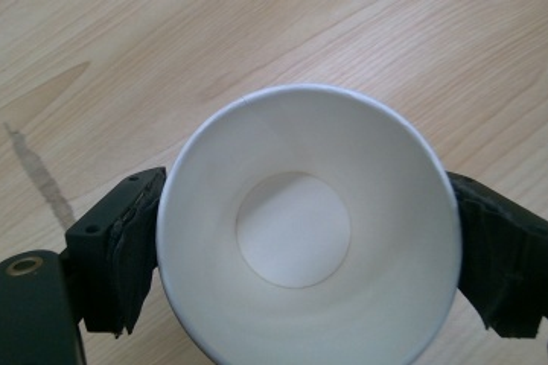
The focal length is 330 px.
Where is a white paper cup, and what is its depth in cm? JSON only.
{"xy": [311, 254], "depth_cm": 14.6}
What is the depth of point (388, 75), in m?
0.167
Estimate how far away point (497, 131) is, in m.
0.162
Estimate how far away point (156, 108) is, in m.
0.167
